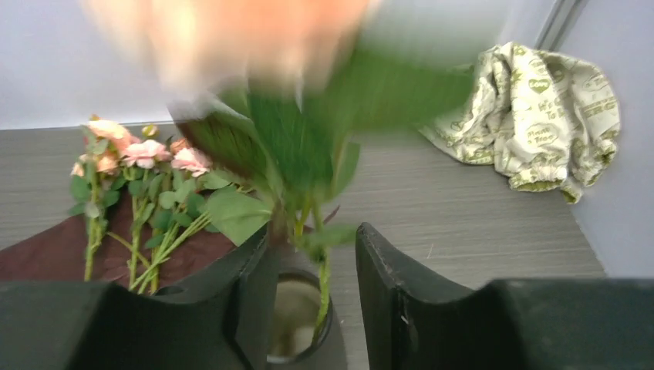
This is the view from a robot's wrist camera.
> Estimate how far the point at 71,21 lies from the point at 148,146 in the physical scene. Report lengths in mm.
240 mm.
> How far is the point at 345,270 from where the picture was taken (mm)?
481 mm.
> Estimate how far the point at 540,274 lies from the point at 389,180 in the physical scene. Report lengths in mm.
258 mm.
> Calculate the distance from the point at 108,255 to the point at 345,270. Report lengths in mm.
364 mm.
